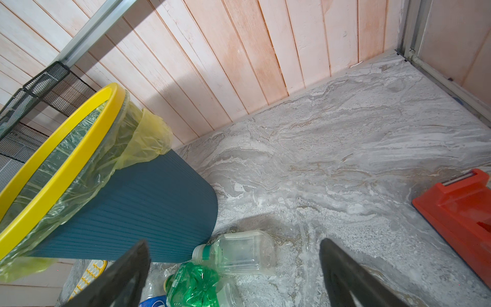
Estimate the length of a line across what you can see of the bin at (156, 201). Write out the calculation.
Physical size ≈ 27.3 cm
Edge pixels: (102, 88), (109, 260)
Apparent size = √((109 - 102)² + (260 - 88)²) = 172 px
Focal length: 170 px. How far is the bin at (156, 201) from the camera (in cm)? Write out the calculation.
Distance = focal length · physical size / apparent size = 170 · 27.3 / 172 = 27.0 cm
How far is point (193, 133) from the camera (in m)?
0.65
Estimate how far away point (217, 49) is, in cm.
44.4
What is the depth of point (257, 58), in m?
0.46
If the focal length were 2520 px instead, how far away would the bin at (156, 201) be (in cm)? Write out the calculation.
Distance = focal length · physical size / apparent size = 2520 · 27.3 / 172 = 400.0 cm
